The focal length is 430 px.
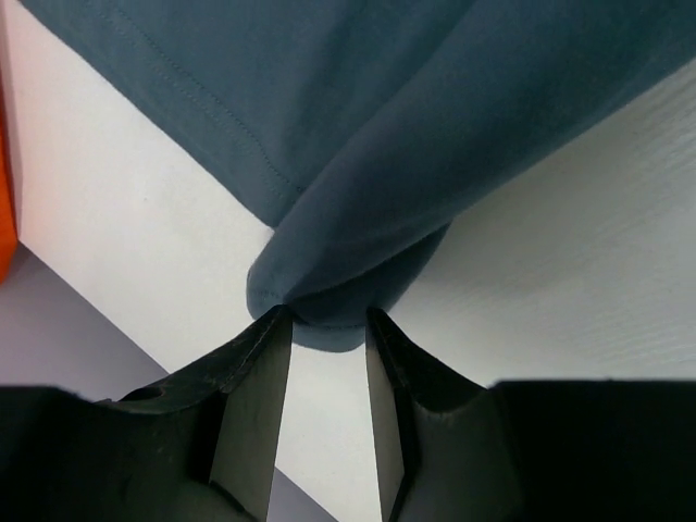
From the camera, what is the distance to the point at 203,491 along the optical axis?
0.07 m

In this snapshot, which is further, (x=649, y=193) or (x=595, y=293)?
(x=595, y=293)

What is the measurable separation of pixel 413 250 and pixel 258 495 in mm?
85

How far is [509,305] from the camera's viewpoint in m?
0.14

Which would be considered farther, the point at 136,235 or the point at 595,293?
the point at 136,235

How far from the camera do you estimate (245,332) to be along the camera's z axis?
117 millimetres

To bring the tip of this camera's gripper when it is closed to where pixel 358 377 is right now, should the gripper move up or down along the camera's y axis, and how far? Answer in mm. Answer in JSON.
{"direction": "down", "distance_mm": 37}

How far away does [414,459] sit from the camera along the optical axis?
6.0cm

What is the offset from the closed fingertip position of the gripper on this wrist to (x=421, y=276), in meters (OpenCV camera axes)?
(0.034, -0.014, 0.005)

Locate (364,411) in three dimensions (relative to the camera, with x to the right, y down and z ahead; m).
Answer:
(0.011, 0.075, 0.222)

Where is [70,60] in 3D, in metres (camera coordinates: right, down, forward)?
(-0.111, -0.084, 0.170)

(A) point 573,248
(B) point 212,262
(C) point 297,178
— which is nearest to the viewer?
(A) point 573,248

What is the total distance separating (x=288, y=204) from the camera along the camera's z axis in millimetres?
159

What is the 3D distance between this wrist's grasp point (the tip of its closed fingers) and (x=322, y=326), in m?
0.01

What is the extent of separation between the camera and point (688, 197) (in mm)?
104

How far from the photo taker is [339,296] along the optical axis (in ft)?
0.49

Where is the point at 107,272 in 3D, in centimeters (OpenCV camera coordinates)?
(-14.7, 0.3, 26.1)

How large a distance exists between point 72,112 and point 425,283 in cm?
17.2

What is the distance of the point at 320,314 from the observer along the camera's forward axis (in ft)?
0.51

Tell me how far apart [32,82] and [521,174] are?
0.688 feet

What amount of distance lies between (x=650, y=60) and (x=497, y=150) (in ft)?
0.11

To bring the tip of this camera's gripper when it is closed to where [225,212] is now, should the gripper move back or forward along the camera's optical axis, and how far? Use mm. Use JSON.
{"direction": "forward", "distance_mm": 32}

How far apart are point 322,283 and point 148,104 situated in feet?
0.32

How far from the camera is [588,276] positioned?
126mm

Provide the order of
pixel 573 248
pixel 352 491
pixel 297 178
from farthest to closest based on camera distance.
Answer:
pixel 352 491, pixel 297 178, pixel 573 248

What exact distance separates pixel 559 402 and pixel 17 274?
1.304 ft

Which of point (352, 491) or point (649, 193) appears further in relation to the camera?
point (352, 491)
